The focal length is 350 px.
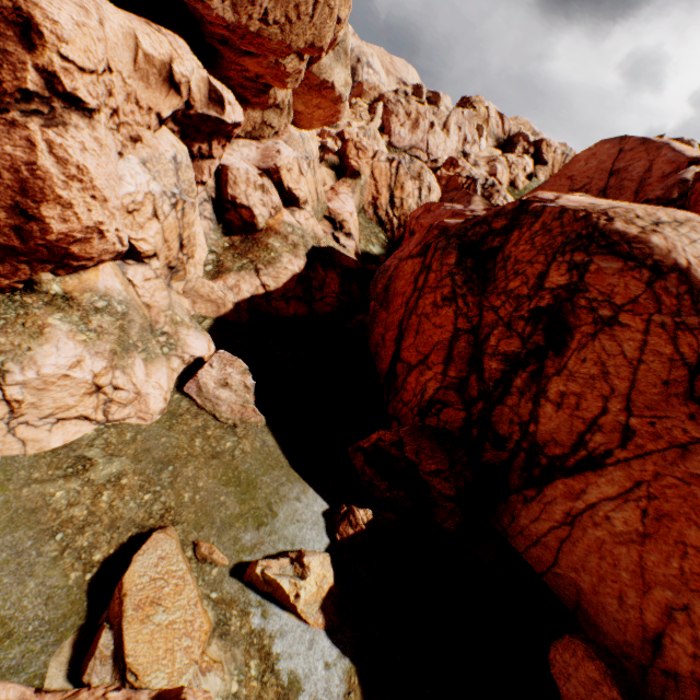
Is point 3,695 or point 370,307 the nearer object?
point 3,695

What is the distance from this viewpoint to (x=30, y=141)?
26.8 ft

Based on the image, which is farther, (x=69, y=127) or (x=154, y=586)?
(x=69, y=127)

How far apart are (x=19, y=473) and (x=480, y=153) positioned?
69623mm

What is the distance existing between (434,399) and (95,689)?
12.5 meters

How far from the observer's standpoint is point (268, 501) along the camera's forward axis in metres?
11.6

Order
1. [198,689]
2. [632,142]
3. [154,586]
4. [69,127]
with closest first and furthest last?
[198,689]
[154,586]
[69,127]
[632,142]

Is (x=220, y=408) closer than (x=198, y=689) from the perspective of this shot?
No

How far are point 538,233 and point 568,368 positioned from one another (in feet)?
17.7

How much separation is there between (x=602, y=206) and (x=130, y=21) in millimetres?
17235

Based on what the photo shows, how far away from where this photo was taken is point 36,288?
10555mm

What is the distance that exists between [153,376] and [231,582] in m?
7.55

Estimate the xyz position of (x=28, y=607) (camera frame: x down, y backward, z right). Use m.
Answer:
(5.65, -7.67, -7.04)

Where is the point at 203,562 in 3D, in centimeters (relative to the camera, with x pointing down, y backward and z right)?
(578, -951, -397)

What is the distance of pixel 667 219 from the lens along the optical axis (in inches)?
491

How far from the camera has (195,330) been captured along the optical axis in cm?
1552

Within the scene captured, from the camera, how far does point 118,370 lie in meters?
11.9

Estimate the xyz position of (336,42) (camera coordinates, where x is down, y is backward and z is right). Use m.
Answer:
(-18.95, -21.55, -0.84)

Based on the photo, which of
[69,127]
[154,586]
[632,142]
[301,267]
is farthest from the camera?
[632,142]

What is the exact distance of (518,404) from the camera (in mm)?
13180

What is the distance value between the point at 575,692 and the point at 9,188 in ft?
58.9

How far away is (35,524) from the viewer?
8820mm

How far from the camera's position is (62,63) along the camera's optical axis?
26.8 feet
